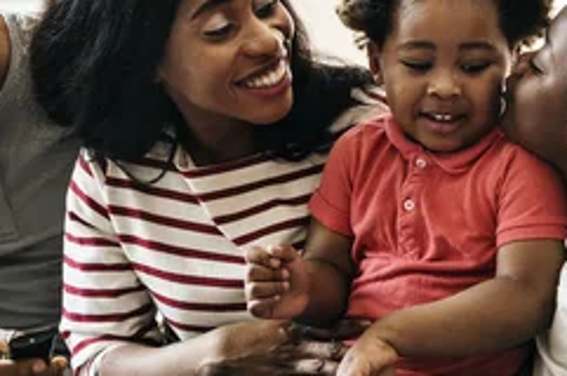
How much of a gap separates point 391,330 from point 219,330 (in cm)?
23

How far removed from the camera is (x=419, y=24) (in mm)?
1551

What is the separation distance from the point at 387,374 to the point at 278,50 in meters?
0.42

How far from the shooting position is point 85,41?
5.71 feet

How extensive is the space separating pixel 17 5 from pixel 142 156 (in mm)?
1252

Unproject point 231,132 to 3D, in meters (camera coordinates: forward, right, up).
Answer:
(1.74, -0.06, 0.06)

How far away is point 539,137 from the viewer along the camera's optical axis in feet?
4.80

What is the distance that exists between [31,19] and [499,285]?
2.63 ft

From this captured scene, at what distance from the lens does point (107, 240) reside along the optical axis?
5.66 feet

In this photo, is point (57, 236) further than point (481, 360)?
Yes

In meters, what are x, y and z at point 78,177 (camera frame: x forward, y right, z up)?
(1.76, -0.24, 0.01)

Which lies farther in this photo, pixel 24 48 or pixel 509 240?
pixel 24 48

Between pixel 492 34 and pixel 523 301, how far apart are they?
0.96ft

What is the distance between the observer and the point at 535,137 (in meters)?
1.47

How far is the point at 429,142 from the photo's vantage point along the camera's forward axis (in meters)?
1.56

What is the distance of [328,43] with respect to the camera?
323 cm

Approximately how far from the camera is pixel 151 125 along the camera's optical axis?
5.65 ft

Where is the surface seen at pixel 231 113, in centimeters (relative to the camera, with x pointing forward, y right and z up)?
(166, -6, 8)

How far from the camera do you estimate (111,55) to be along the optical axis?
170 centimetres

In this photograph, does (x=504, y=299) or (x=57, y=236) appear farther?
(x=57, y=236)

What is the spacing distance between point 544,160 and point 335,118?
0.33 m
